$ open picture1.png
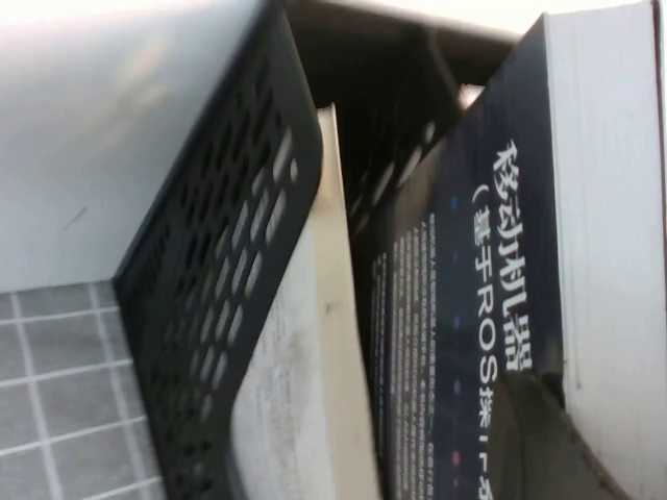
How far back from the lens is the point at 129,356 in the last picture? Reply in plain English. Somewhere near 462 millimeters.
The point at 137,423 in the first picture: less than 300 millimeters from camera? no
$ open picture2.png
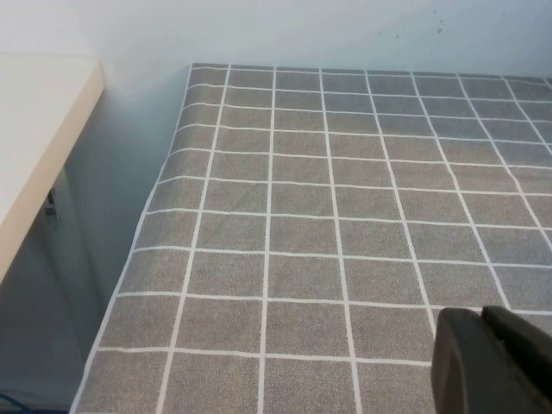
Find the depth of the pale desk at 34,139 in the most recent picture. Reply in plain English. The depth is 451 millimeters.
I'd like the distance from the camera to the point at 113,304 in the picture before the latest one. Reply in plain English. The point at 113,304 in the picture before the latest one sits about 478 millimeters away.
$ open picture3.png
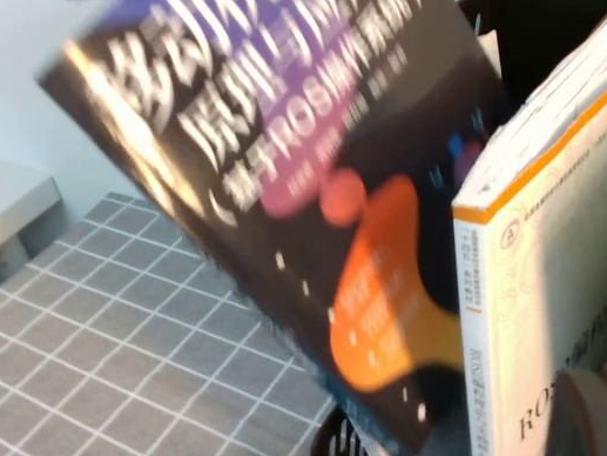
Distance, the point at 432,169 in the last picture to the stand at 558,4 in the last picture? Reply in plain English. Roughly 187 millimeters.
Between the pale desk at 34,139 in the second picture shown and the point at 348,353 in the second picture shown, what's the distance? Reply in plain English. Roughly 326 millimeters.
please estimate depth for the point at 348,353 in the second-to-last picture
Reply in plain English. I'd say 290 millimeters.
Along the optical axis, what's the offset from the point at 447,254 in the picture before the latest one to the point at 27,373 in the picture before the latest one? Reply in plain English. Roughly 509 millimeters.
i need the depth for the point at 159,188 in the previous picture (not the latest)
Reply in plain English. Roughly 398 millimeters from the viewpoint.
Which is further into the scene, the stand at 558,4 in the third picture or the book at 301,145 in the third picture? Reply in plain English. The stand is the more distant one.
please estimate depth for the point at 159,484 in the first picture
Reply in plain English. The point at 159,484 in the first picture sits about 420 millimeters away.
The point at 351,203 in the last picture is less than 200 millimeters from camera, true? no
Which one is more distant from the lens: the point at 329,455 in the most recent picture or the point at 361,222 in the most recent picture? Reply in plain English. It would be the point at 329,455 in the most recent picture.
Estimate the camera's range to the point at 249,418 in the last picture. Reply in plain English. Somewhere near 512 millimeters.
